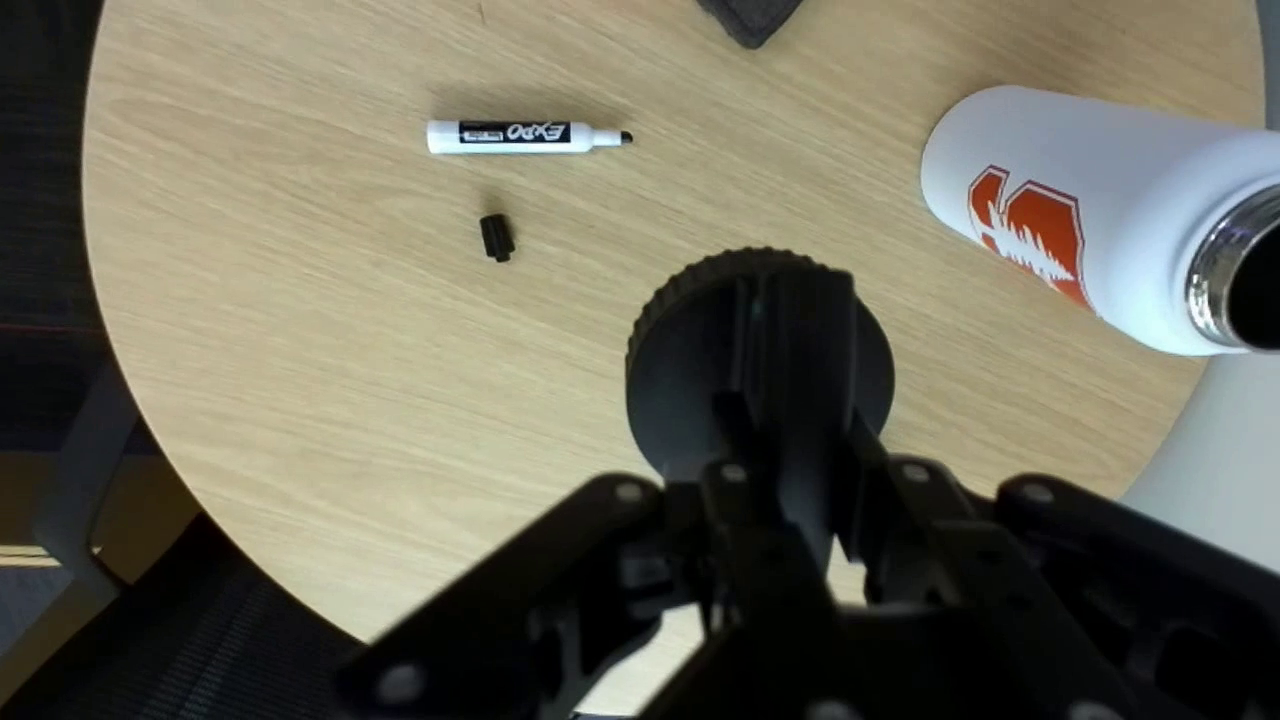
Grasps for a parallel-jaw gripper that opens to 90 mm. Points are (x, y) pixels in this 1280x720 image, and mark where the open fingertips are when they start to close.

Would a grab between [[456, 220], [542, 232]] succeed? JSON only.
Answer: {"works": true}

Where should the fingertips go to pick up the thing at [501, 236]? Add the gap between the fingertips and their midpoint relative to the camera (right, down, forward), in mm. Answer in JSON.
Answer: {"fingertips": [[471, 244], [524, 224]], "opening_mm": 37, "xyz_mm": [-94, -81, 468]}

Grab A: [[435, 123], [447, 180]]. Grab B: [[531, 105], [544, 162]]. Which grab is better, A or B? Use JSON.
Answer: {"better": "B", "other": "off_balance"}

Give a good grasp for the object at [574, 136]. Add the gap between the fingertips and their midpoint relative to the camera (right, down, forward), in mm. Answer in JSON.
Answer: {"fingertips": [[532, 100], [536, 166]], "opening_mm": 38, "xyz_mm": [-66, -137, 442]}

